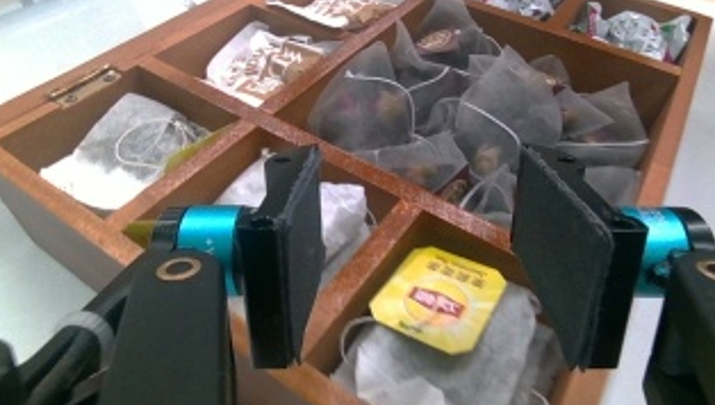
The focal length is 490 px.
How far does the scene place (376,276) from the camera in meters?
0.132

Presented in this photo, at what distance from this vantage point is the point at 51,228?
0.157 metres

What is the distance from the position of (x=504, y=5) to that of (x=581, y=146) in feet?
0.335

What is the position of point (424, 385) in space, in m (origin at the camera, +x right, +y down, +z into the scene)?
(0.015, 0.041, 0.113)

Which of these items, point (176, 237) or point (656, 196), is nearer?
point (176, 237)

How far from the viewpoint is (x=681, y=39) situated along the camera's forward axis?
0.229 meters

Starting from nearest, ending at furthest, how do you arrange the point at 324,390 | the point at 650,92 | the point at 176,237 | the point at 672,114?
1. the point at 176,237
2. the point at 324,390
3. the point at 672,114
4. the point at 650,92

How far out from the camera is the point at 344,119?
0.179 metres

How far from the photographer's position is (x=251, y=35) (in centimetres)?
22.2

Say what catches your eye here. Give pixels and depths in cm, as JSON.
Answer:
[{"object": "yellow tag", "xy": [436, 301], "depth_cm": 12.8}]

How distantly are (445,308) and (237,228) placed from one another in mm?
66

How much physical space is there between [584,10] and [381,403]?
0.223 metres

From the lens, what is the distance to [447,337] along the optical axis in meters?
0.121

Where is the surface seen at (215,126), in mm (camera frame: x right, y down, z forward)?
(-52, -28, 180)

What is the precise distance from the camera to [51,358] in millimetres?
64

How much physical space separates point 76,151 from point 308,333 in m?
0.112

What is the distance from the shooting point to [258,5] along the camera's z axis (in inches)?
8.84

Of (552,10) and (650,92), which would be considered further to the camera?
(552,10)
